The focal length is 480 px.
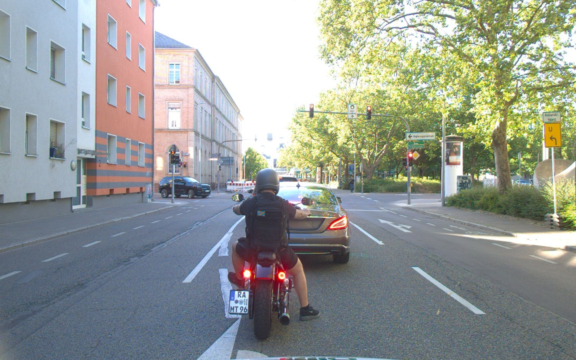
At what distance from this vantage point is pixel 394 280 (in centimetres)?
744

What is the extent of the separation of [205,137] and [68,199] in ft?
116

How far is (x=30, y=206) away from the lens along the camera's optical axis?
16430 millimetres

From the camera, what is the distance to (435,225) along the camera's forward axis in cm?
1676

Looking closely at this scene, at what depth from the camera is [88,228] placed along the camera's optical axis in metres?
15.3

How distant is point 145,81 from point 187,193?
10332 mm

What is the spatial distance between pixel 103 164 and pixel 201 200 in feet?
38.6

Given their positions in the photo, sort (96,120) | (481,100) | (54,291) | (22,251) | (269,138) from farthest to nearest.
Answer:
(269,138), (96,120), (481,100), (22,251), (54,291)

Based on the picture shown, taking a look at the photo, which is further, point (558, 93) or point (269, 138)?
point (269, 138)

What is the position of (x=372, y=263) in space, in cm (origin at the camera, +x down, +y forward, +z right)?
(151, 883, 145)

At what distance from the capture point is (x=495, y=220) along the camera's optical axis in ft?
58.2

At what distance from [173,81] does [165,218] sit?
4106 cm

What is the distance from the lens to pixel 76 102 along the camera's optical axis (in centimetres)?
1962

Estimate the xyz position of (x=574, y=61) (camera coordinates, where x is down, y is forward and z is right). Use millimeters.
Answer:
(-4728, 20721, 12041)

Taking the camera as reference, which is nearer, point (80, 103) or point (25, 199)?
point (25, 199)

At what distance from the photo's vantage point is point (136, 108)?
27.8 metres

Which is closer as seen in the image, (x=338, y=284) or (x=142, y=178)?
(x=338, y=284)

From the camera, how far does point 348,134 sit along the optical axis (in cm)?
5570

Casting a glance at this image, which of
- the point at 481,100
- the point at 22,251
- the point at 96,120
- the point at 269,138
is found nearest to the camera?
the point at 22,251

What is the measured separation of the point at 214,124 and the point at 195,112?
10.1 m

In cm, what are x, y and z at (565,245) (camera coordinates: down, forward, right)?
(160, 1189, 670)

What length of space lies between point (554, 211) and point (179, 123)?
39.1 meters

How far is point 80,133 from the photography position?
20.2 meters
